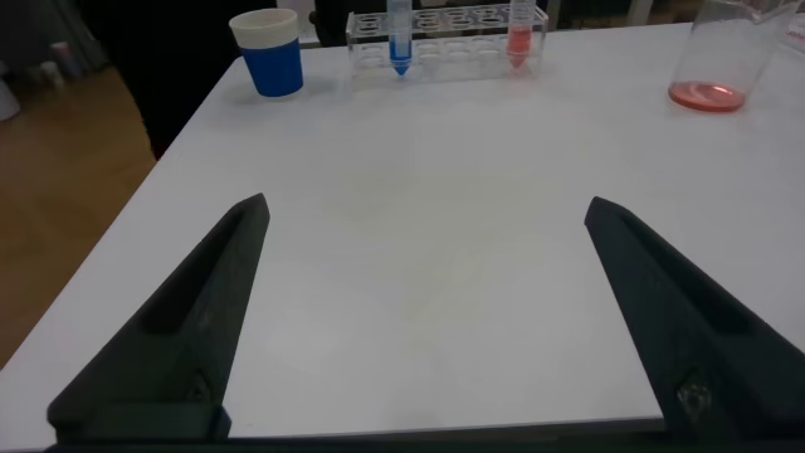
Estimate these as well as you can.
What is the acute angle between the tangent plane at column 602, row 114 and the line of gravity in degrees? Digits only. 90
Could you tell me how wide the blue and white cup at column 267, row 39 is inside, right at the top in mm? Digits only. 63
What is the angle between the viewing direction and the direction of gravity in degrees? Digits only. 47
